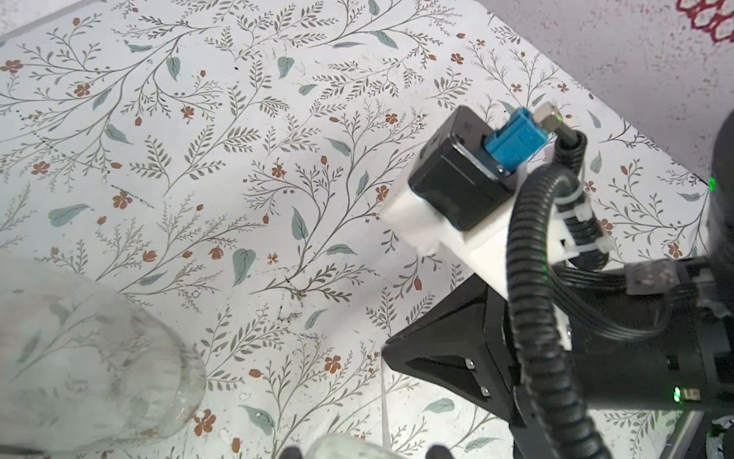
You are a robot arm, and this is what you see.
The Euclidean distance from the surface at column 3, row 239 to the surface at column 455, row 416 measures 39.6 cm.
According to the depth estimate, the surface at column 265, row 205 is 36.0 cm from the camera.
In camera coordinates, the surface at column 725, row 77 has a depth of 42.9 cm.
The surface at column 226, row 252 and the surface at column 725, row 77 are 56.2 cm apart.
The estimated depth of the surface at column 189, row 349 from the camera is 28.1 cm.
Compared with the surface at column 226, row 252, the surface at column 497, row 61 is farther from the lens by 14.1 cm.
